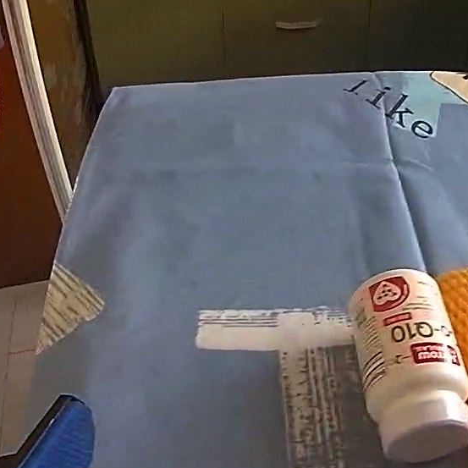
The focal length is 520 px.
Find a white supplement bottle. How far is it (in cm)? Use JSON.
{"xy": [417, 388], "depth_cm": 20.7}
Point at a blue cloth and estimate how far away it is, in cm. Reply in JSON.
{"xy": [239, 464], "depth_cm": 22.4}
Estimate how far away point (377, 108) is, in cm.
43.1
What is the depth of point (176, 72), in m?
1.516
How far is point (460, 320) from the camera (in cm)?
25.5
